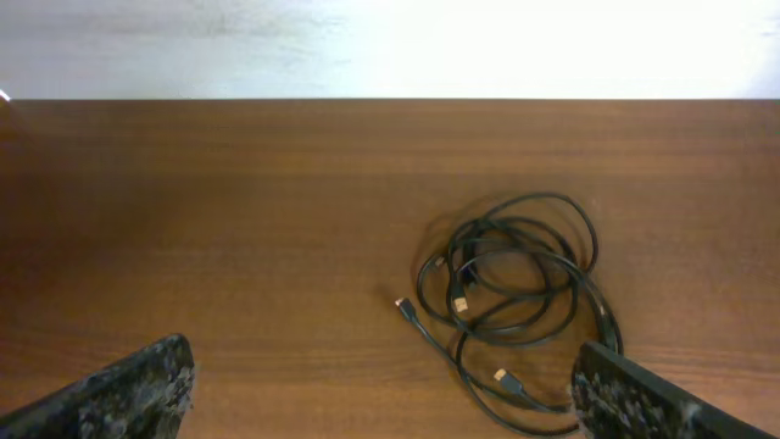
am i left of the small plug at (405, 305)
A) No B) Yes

B

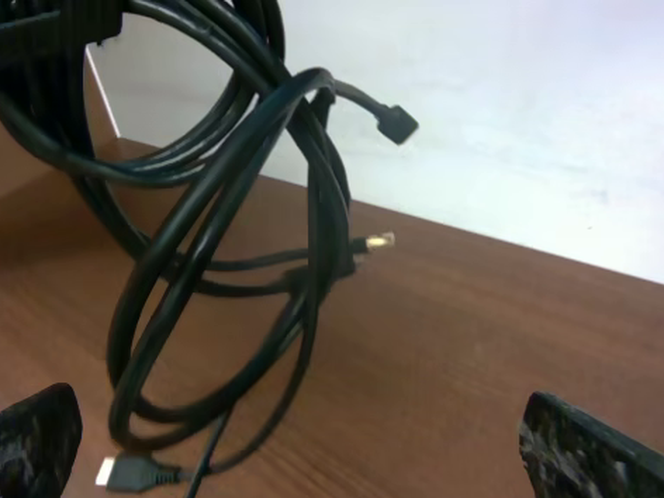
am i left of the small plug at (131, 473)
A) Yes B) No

B

